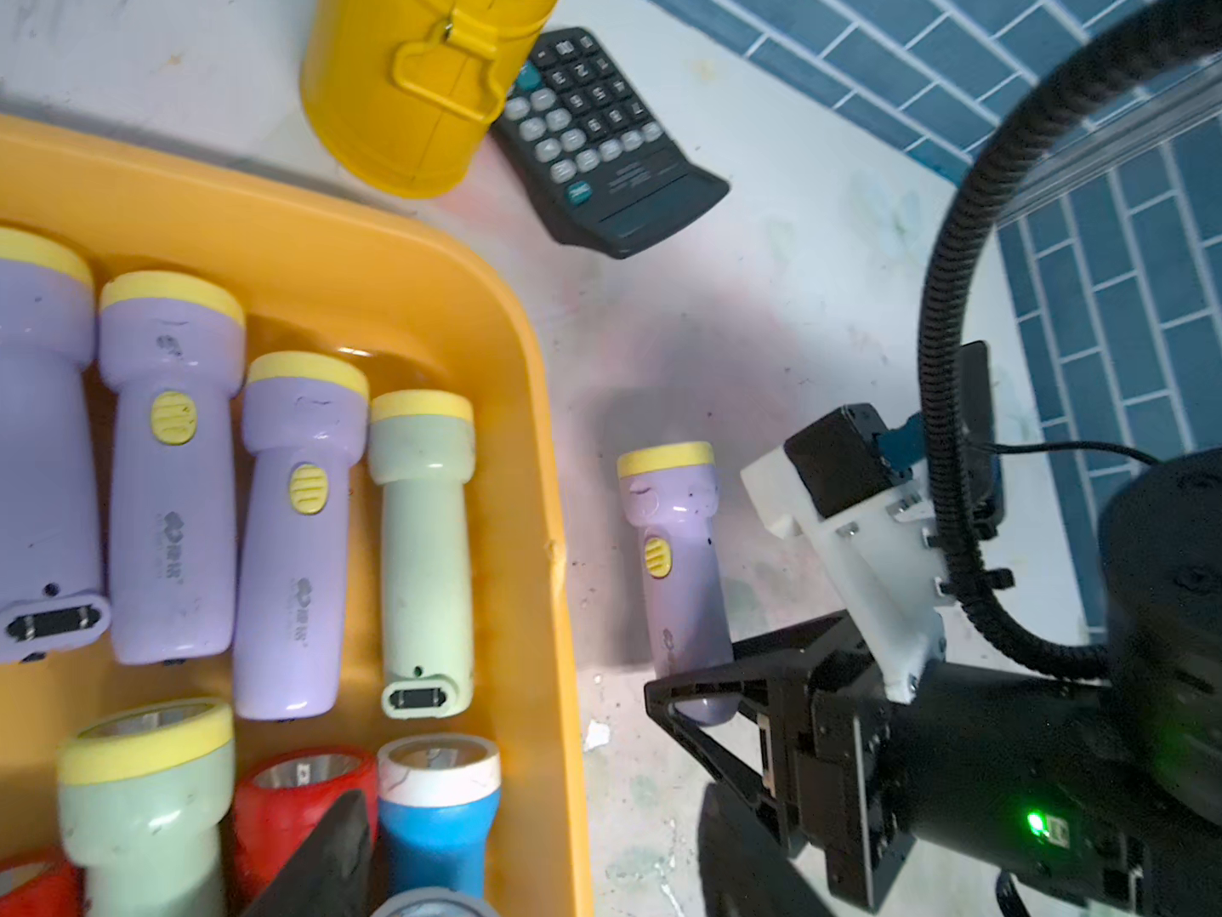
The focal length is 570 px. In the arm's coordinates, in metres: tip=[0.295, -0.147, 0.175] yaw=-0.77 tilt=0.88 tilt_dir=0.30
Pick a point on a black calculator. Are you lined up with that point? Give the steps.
Black calculator: at (611, 180)
Where the gripper would land if lowered vertically: (336, 705)
Error right in the picture ≈ 0.127 m
Error up in the picture ≈ 0.265 m
Picture right, in the arm's axes = (cos(yaw), sin(yaw)) = (cos(-0.77), sin(-0.77)) = (0.718, -0.696)
Picture up, in the arm's axes = (-sin(yaw), cos(yaw)) = (0.696, 0.718)
Move = error right × picture right + error up × picture up = 0.127 × (0.718, -0.696) + 0.265 × (0.696, 0.718) = (0.276, 0.102) m
Goal = tip + move = (0.295, -0.147) + (0.276, 0.102) = (0.571, -0.045) m
Distance to move = √(0.276² + 0.102²) = 0.294 m
Lined up (within 0.02 m)? 0.294 ≥ 0.02, so no
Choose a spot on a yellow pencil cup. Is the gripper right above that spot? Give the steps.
Yellow pencil cup: at (424, 35)
Where the gripper would land if lowered vertically: (336, 705)
Error right in the picture ≈ -0.005 m (measured parallel to the ground, though from here the point appears right of the landing spot)
Error up in the picture ≈ 0.228 m
Picture right, in the arm's axes = (cos(yaw), sin(yaw)) = (cos(-0.77), sin(-0.77)) = (0.718, -0.696)
Picture up, in the arm's axes = (-sin(yaw), cos(yaw)) = (0.696, 0.718)
Move = error right × picture right + error up × picture up = -0.005 × (0.718, -0.696) + 0.228 × (0.696, 0.718) = (0.155, 0.167) m
Goal = tip + move = (0.295, -0.147) + (0.155, 0.167) = (0.450, 0.020) m
Distance to move = √(0.155² + 0.167²) = 0.228 m
Lined up (within 0.02 m)? 0.228 ≥ 0.02, so no
